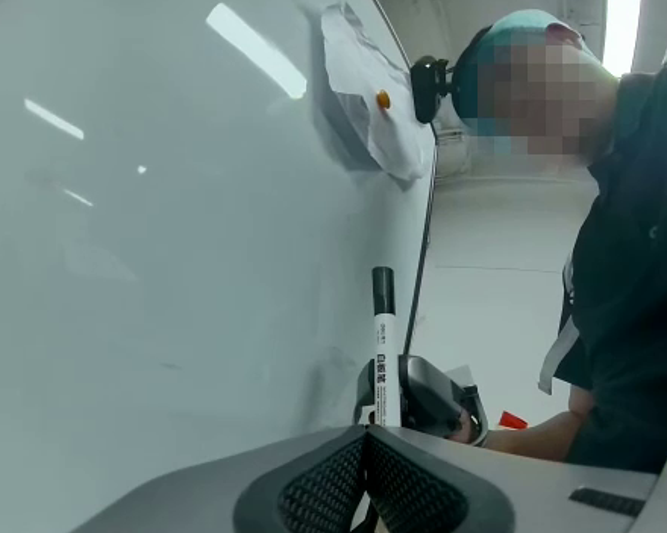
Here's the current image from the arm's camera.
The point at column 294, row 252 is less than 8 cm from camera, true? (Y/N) N
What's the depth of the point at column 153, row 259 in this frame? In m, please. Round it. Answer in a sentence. The distance from the camera to the point at column 153, row 259 is 0.11 m.
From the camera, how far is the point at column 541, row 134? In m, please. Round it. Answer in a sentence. Relative to the camera, the point at column 541, row 134 sits at a depth of 1.45 m.
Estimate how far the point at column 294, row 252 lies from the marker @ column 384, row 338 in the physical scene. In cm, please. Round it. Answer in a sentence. Going straight from the marker @ column 384, row 338 to the point at column 294, row 252 covers 10 cm.
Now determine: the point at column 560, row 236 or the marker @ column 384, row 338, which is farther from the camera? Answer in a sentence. When the point at column 560, row 236 and the marker @ column 384, row 338 are compared by camera distance, the farther is the point at column 560, row 236.
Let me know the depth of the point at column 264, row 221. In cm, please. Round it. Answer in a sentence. From the viewpoint of this photo, the point at column 264, row 221 is 17 cm away.
